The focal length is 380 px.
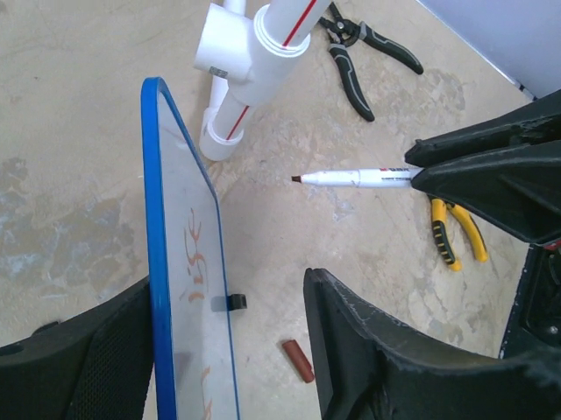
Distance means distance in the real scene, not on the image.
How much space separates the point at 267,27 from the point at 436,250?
34.1 cm

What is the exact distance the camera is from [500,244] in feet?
1.584

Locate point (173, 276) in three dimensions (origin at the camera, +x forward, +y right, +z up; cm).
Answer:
(12.6, -3.6, -2.3)

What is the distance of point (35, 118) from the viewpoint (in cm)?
31.9

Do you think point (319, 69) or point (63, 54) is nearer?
point (63, 54)

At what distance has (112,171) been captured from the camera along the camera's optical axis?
332mm

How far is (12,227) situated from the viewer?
29.2 cm

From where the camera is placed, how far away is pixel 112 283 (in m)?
0.308

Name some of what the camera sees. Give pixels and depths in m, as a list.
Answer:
- white marker (357, 178): 0.188 m

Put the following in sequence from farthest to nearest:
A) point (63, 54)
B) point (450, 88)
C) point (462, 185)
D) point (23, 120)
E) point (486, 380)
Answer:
point (450, 88) > point (63, 54) > point (23, 120) > point (462, 185) > point (486, 380)

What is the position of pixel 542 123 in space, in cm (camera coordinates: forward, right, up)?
(18.0, 12.1, 4.0)

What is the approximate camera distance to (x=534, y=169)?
0.171 m

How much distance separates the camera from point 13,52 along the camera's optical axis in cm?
32.7

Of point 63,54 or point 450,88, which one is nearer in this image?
point 63,54

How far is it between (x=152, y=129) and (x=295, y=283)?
26.6 centimetres

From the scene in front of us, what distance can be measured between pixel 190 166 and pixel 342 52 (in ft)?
1.089

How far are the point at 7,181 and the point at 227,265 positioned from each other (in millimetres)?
199

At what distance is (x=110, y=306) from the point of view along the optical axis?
9.9 cm
